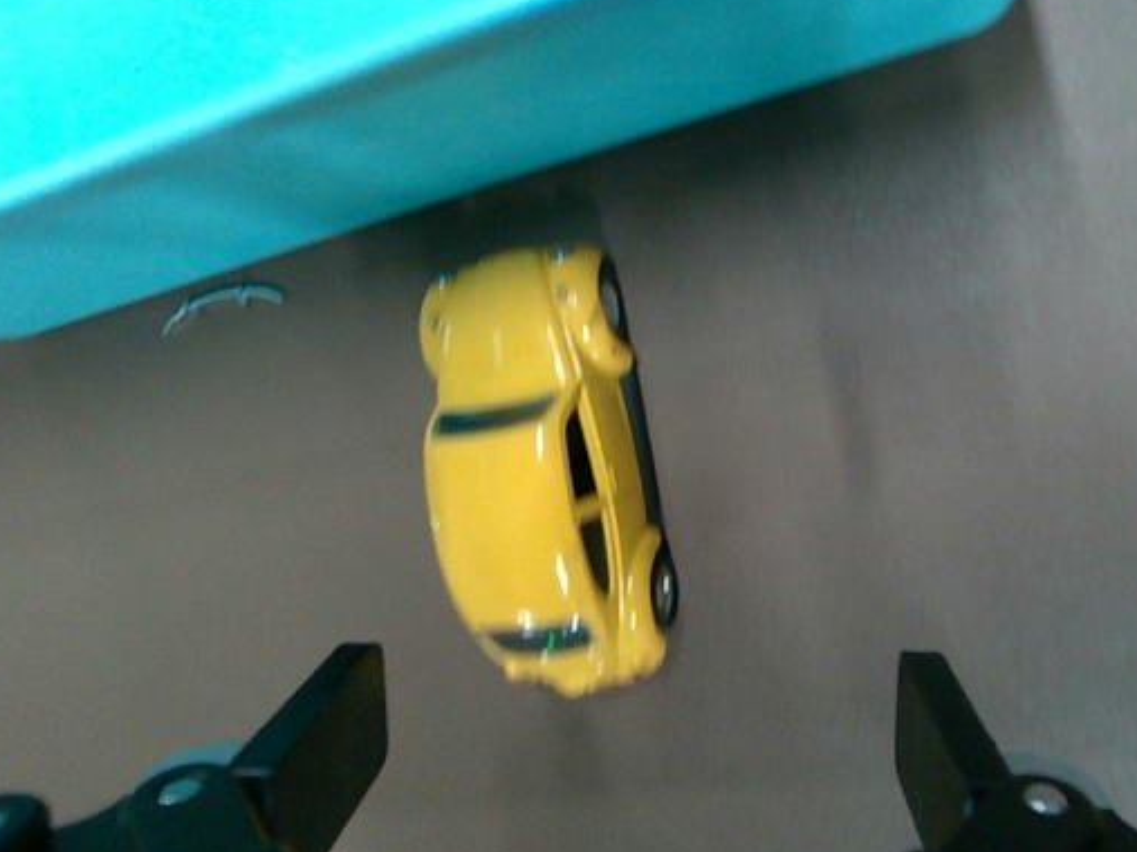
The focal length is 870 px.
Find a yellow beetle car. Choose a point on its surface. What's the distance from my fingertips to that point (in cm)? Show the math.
Where the fingertips would meet: pixel (643, 699), depth ≈ 16.4 cm
Yellow beetle car: pixel (548, 474), depth ≈ 19.0 cm
Ahead = object depth - fingertip depth = 19.0 - 16.4 = 2.6 cm
Right of the fingertips ≈ -2.2 cm
Down from the fingertips ≈ -4.0 cm
Total distance = √(ahead² + right² + down²) = √(2.6² + (-2.2)² + (-4.0)²) = 5.3 cm
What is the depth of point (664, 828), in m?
0.224
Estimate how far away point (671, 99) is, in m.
0.180
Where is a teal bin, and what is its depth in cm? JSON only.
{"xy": [420, 23], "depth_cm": 11.7}
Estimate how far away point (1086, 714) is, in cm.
19.3
